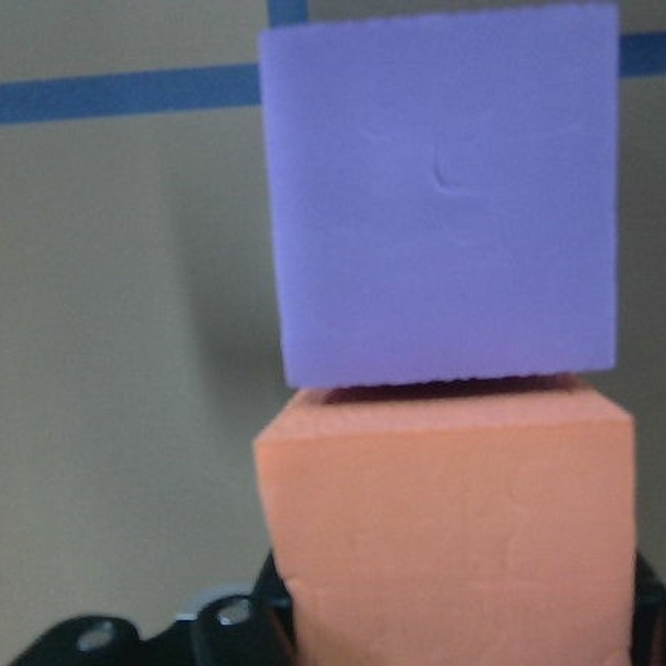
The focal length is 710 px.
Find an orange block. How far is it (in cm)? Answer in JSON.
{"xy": [453, 559], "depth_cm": 11.2}
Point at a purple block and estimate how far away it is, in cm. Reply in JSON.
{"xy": [446, 201], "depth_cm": 10.6}
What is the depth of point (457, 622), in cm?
11.4
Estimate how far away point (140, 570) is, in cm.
19.4
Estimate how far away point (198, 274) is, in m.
0.18
